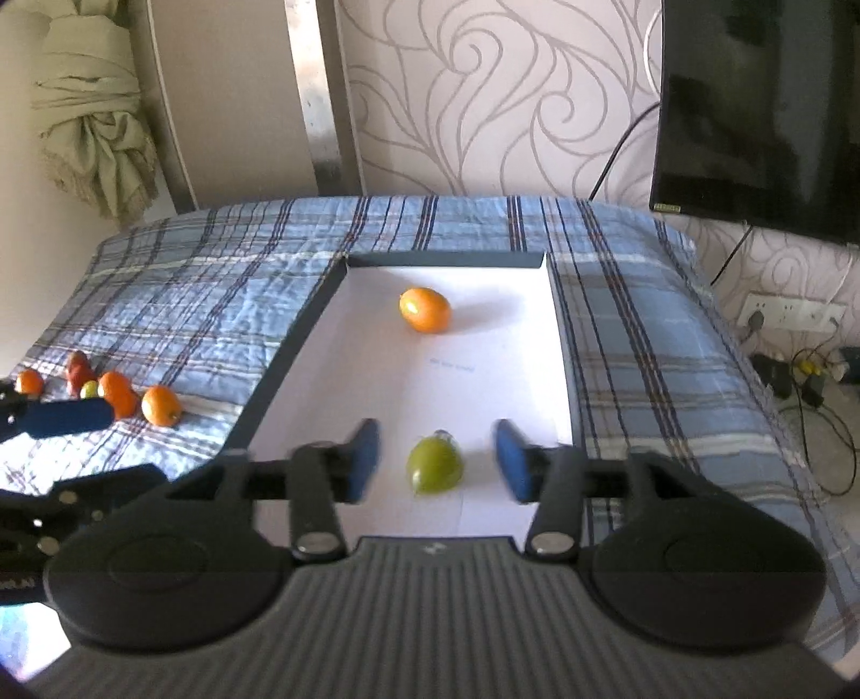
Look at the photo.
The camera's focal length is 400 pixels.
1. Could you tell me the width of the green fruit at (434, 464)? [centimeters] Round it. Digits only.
3
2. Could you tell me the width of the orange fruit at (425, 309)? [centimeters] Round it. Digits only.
4
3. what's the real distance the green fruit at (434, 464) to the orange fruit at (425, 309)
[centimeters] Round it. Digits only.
12
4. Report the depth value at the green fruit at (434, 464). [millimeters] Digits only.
183
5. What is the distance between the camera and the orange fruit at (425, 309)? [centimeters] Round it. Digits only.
28
